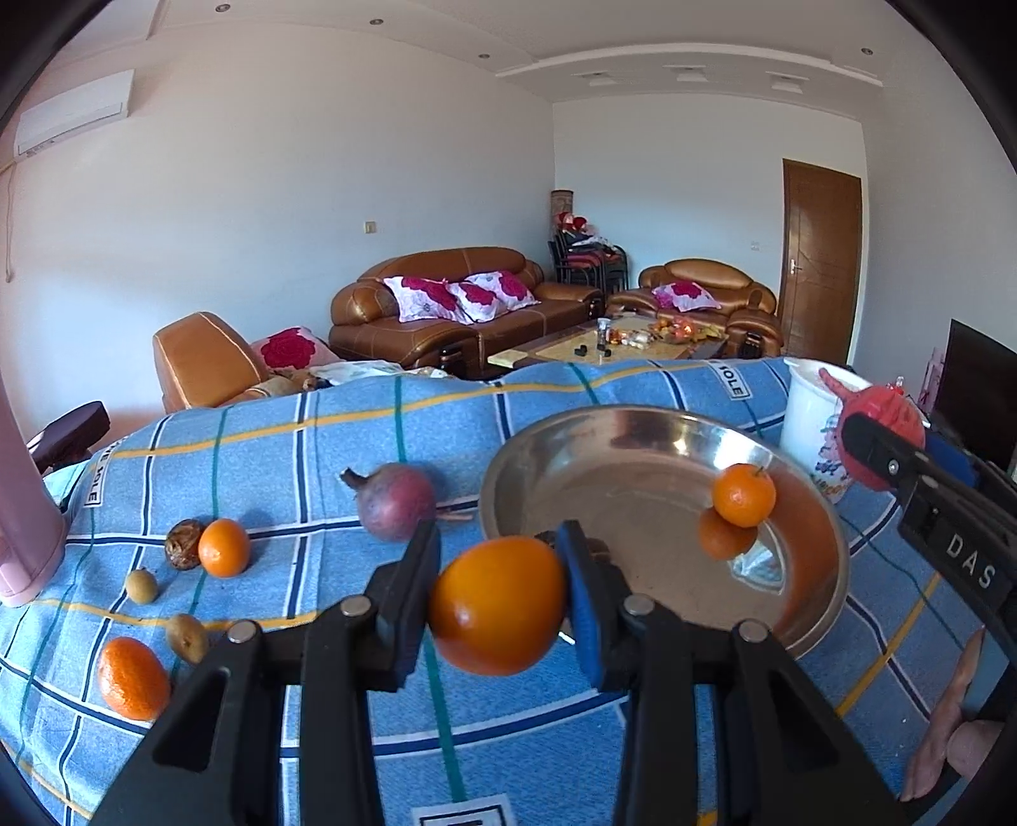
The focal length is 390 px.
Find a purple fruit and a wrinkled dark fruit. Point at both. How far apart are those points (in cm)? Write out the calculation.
Purple fruit: at (398, 502), depth ≈ 21.5 cm
Wrinkled dark fruit: at (185, 544), depth ≈ 19.6 cm
Offset in the image plane ≈ 16.3 cm
Depth offset = 21.5 - 19.6 = 1.9 cm
Distance = √(offset in the image plane² + depth offset²) = √(16.3² + 1.9²) = 16.4 cm
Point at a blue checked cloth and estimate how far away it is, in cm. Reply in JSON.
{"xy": [286, 445], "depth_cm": 26.3}
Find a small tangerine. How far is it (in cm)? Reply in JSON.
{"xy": [744, 494], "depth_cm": 21.4}
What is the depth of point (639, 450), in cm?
29.2
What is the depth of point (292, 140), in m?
1.701
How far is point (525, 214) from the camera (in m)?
3.611
